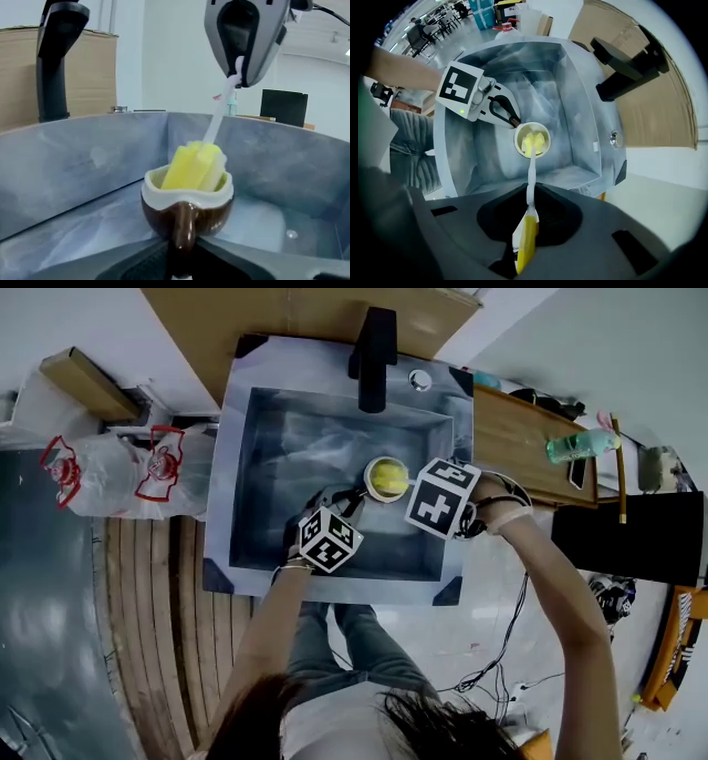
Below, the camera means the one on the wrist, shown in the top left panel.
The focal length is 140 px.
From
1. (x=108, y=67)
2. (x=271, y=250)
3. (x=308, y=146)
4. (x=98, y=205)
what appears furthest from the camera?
(x=108, y=67)

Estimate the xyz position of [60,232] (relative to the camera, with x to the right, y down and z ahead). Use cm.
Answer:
(-15.1, 11.1, 12.7)

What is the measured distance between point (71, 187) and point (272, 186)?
0.30m

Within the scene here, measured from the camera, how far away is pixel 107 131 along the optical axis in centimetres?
20.8

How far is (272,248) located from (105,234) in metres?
0.20

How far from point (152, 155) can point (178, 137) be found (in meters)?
0.07

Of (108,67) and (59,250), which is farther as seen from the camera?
(108,67)

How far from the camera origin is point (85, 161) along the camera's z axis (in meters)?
0.19

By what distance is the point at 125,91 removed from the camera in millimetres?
378

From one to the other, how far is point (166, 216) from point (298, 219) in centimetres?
19.2

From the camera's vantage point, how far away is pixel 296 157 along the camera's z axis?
0.508ft

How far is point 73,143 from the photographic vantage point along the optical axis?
0.17 metres

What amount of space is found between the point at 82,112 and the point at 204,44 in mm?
1088

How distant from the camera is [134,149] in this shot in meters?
0.25

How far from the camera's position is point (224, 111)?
0.472 feet

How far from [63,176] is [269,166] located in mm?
297

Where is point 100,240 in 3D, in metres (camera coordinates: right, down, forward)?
(-0.089, 0.111, 0.124)

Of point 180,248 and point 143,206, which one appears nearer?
point 180,248

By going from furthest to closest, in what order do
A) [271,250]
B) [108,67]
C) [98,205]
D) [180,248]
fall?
1. [108,67]
2. [98,205]
3. [271,250]
4. [180,248]

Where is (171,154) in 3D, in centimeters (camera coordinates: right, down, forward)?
(-1.0, 3.3, 31.7)

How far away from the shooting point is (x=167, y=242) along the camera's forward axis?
80mm

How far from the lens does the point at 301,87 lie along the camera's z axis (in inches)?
76.33

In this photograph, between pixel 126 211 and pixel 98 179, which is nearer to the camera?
pixel 126 211
